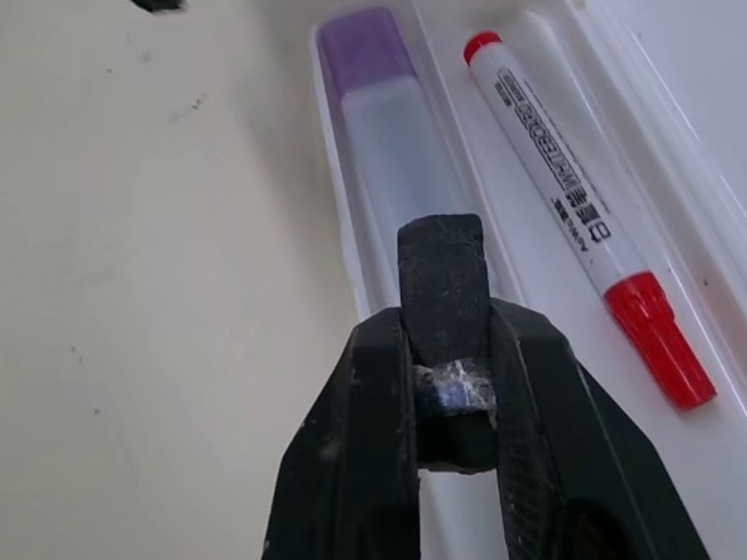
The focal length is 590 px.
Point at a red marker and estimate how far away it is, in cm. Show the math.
Location: (636, 299)
Endpoints: (566, 234), (607, 208)
Size in the image = √((607 - 566)² + (234 - 208)²) = 49 px
Physical size ≈ 1.3 cm
Distance from the camera = focal length · physical size / size in the image = 590 · 1.3 / 49 = 15.7 cm
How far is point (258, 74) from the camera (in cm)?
21.2
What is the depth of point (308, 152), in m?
0.192
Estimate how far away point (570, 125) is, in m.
0.183
